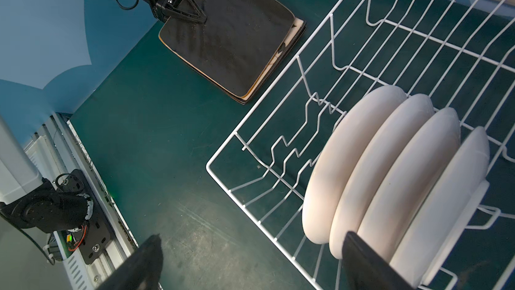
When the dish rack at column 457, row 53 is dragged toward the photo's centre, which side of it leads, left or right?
left
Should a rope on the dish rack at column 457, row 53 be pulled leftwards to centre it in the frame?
yes
